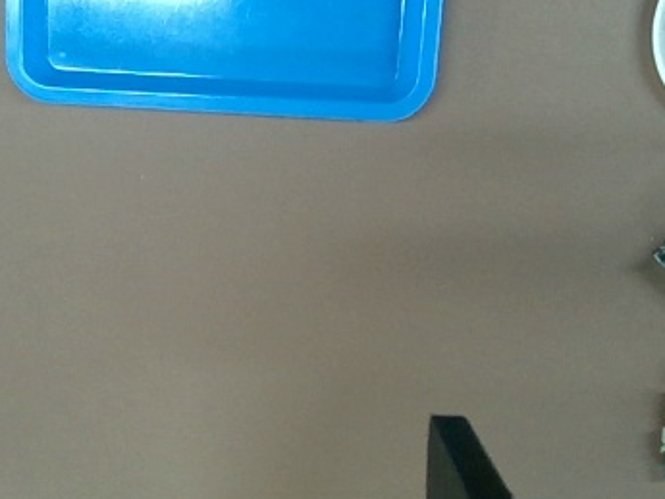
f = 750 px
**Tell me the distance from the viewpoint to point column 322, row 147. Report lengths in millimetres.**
607 mm.

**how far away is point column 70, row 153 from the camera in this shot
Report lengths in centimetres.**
59.6 cm.

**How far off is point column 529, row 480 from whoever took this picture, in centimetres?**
70.2 cm.

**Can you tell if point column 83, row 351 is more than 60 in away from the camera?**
No.

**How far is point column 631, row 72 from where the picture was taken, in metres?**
0.605 m.

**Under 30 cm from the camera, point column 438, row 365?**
No.

